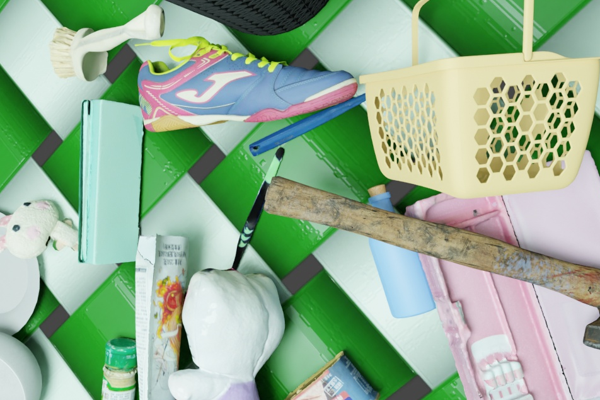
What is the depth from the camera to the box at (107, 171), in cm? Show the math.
Opposite edges: (112, 100), (108, 264)
Physical span across the view ≈ 19.2 cm
Span in pixels = √((112 − 108)² + (264 − 100)²) = 164 px
Focal length ≈ 580 px
Depth = focal length × physical span ÷ span in pixels = 580 × 19.2 ÷ 164 = 67.9 cm
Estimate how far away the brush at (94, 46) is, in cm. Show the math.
Opposite edges: (50, 58), (164, 29)
Physical span across the view ≈ 11.8 cm
Span in pixels = √((164 − 50)² + (58 − 29)²) = 118 px
Depth = focal length × physical span ÷ span in pixels = 580 × 11.8 ÷ 118 = 58.0 cm
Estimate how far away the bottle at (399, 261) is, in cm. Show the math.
Opposite edges: (372, 187), (415, 316)
Physical span across the view ≈ 13.5 cm
Span in pixels = √((415 − 372)² + (316 − 187)²) = 136 px
Depth = focal length × physical span ÷ span in pixels = 580 × 13.5 ÷ 136 = 57.6 cm
